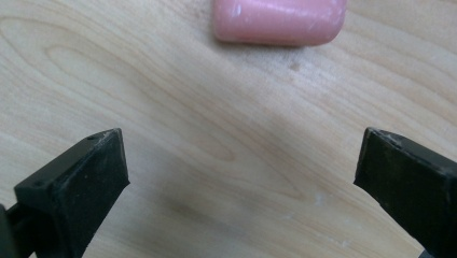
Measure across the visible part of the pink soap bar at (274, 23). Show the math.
Actual size ≈ 5.2 cm
Edge pixels: (212, 23), (343, 23)
Size in pixels = 343 - 212 = 131 px
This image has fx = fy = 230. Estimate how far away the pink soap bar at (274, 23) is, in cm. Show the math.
Depth = focal length · actual size / size in pixels = 230 · 5.2 / 131 = 9.1 cm
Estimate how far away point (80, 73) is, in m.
0.11
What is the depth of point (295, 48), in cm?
11.8
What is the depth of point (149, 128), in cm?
11.9
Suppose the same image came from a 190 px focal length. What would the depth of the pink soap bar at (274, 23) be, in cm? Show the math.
Depth = focal length · actual size / size in pixels = 190 · 5.2 / 131 = 7.5 cm
